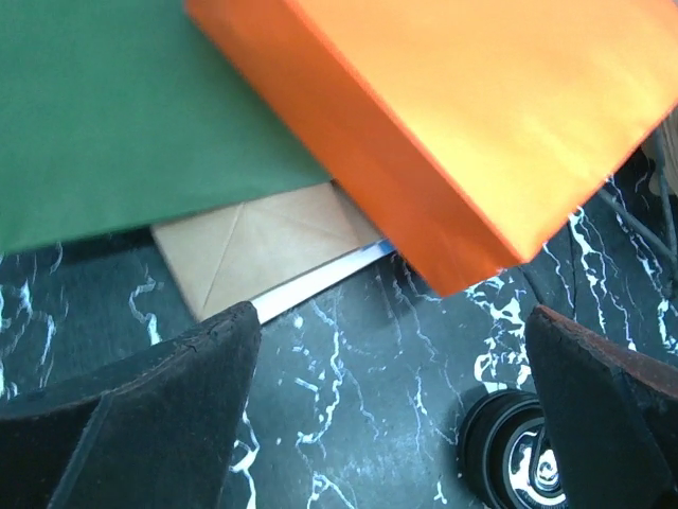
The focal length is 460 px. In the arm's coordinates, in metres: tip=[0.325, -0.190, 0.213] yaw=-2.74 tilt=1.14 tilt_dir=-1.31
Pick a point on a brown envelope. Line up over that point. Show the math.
Brown envelope: pixel (239, 248)
Going straight down, the gripper lands at: (317, 346)
Offset right in the picture ~ -0.058 m
Offset up in the picture ~ 0.058 m
Picture right, in the arm's axes = (cos(yaw), sin(yaw)) = (cos(-2.74), sin(-2.74)) = (-0.920, -0.391)
Picture up, in the arm's axes = (-sin(yaw), cos(yaw)) = (0.391, -0.920)
Move = offset right * picture right + offset up * picture up = -0.058 * (-0.920, -0.391) + 0.058 * (0.391, -0.920) = (0.076, -0.031) m
New position = tip + move = (0.325, -0.190) + (0.076, -0.031) = (0.401, -0.221) m
Length of the move = sqrt(0.076**2 + (-0.031)**2) = 0.082 m
Lined up before the move (within 0.02 m)? 0.082 >= 0.02, so no
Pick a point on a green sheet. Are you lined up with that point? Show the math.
Green sheet: pixel (124, 137)
Going straight down, the gripper lands at: (317, 346)
Offset right in the picture ~ -0.131 m
Offset up in the picture ~ 0.122 m
Picture right, in the arm's axes = (cos(yaw), sin(yaw)) = (cos(-2.74), sin(-2.74)) = (-0.920, -0.391)
Picture up, in the arm's axes = (-sin(yaw), cos(yaw)) = (0.391, -0.920)
Move = offset right * picture right + offset up * picture up = -0.131 * (-0.920, -0.391) + 0.122 * (0.391, -0.920) = (0.168, -0.061) m
New position = tip + move = (0.325, -0.190) + (0.168, -0.061) = (0.493, -0.251) m
Length of the move = sqrt(0.168**2 + (-0.061)**2) = 0.179 m
Lined up (within 0.02 m)? 0.179 >= 0.02, so no
